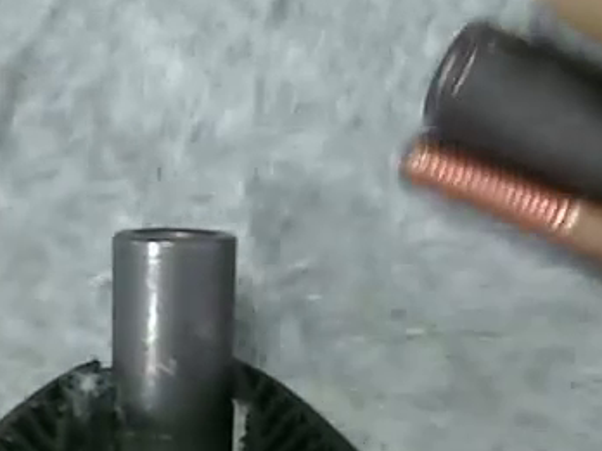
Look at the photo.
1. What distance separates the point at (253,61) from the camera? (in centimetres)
Depth: 13.8 cm.
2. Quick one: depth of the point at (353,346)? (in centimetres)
Approximately 15.0 cm.
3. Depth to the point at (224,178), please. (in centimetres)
About 14.2 cm from the camera.
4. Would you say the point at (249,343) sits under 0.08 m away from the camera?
nope
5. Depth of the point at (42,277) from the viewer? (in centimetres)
Depth: 14.3 cm.
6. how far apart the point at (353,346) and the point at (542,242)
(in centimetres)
Around 3.9 cm, point to point.
